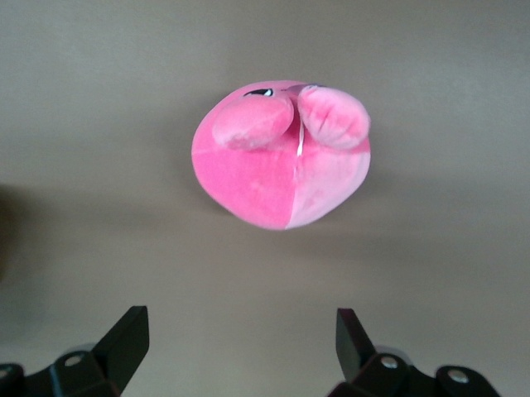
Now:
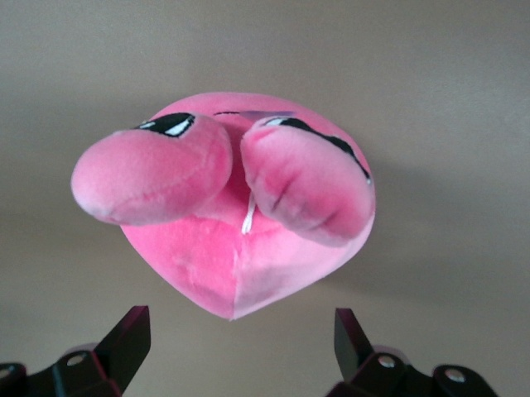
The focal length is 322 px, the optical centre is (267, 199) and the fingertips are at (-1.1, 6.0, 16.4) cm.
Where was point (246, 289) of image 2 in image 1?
[300, 193]
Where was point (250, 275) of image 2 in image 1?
[303, 182]
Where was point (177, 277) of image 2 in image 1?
[252, 199]
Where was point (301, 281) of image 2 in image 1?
[329, 194]
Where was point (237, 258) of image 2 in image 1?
[295, 171]
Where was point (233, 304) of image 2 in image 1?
[292, 208]
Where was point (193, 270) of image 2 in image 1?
[264, 190]
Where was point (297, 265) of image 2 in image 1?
[328, 179]
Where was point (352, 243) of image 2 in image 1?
[359, 163]
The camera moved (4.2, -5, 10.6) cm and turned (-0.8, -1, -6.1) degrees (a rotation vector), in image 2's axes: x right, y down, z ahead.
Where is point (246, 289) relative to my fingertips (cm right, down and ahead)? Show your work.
Match in image 1: (300, 193)
Lens distortion: small
With the camera's turn undone = (300, 193) rotated by (0.8, 1, 6.1) degrees = (306, 192)
Parallax in y = 192 - 289 = -97 px
Pixels from centre = 192 - 199 = -7 px
Depth = (focal length · move down - pixels from centre · move ahead) / parallax = (322 · (-5) - (-7) · 10.6) / (-97) = (-1610 - (-74.2)) / (-97) = -1535.8 / (-97) = 15.8 cm
Right of the camera = (x - centre x) · depth / focal length = (246 - 267) · 15.8 / 322 = -1.0 cm
Down from the camera = (y - centre y) · depth / focal length = (289 - 199) · 15.8 / 322 = 4.4 cm
Offset = (right, down, depth) - fingertips = (-1.0, 4.4, 15.8) - (-1.1, 6.0, 16.4) = (0.1, -1.6, -0.6) cm
Would closing now pinch that exact spot? maybe
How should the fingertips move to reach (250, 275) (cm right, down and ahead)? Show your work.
Match in image 1: (303, 182)
Lens distortion: small
With the camera's turn undone = (303, 182) rotated by (0.8, 1, 6.1) degrees = (311, 182)
Parallax in y = 182 - 275 = -93 px
Pixels from centre = 182 - 199 = -17 px
Depth = (focal length · move down - pixels from centre · move ahead) / parallax = (322 · (-5) - (-17) · 10.6) / (-93) = (-1610 - (-180.2)) / (-93) = -1429.8 / (-93) = 15.4 cm
Right of the camera = (x - centre x) · depth / focal length = (250 - 267) · 15.4 / 322 = -0.8 cm
Down from the camera = (y - centre y) · depth / focal length = (275 - 199) · 15.4 / 322 = 3.6 cm
Offset = (right, down, depth) - fingertips = (-0.8, 3.6, 15.4) - (-1.1, 6.0, 16.4) = (0.3, -2.4, -1.0) cm
Would closing now pinch that exact spot? no
